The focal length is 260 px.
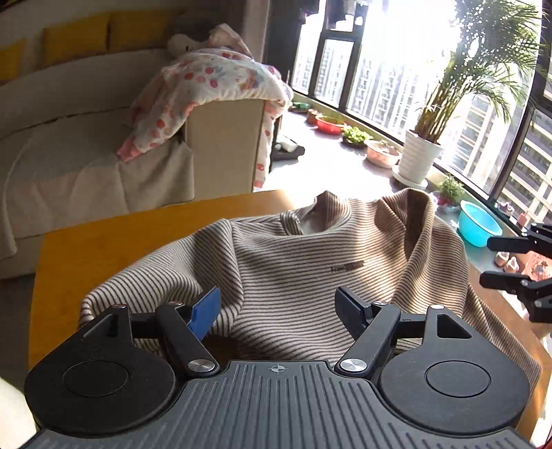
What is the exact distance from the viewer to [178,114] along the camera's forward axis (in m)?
0.567

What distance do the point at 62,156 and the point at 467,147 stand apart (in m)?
2.466

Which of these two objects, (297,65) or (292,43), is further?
(297,65)

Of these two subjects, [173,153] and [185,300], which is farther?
[173,153]

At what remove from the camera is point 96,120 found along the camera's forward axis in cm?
76.4

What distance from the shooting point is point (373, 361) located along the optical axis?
0.206 feet

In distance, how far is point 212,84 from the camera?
55.8cm

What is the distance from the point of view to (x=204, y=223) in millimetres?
313

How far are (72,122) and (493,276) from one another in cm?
125.7

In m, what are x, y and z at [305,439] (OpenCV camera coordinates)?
(0.005, 0.040, 0.037)

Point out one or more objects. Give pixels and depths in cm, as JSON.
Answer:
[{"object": "sofa", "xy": [69, 145], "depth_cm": 59.5}, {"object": "floral quilt", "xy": [214, 83], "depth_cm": 56.2}, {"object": "striped sweater", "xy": [311, 269], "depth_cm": 24.7}, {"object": "wooden table", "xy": [114, 238], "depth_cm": 26.4}]

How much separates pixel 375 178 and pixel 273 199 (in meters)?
1.730

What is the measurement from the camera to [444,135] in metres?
1.750

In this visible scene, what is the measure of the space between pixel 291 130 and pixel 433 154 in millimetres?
1390

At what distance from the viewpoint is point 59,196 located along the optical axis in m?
0.530

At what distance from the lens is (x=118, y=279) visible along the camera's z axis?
0.148 meters

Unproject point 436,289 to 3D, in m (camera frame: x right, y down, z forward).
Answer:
(0.176, 0.067, 0.242)

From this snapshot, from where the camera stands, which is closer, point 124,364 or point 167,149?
point 124,364
